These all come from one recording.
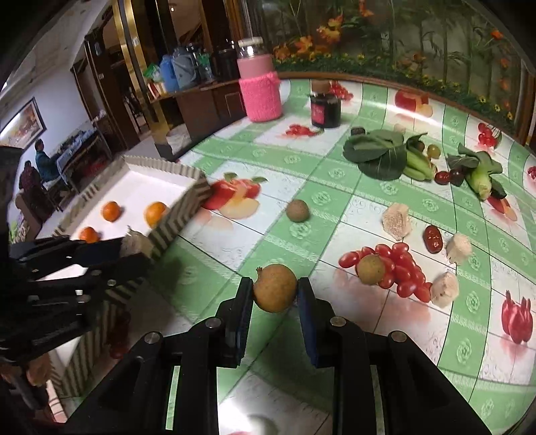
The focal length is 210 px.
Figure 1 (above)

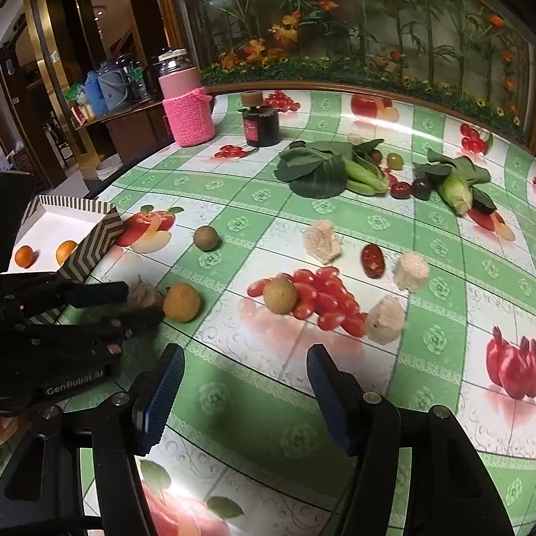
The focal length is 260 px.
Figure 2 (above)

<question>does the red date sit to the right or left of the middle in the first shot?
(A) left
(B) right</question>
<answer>B</answer>
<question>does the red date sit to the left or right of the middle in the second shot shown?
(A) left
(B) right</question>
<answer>B</answer>
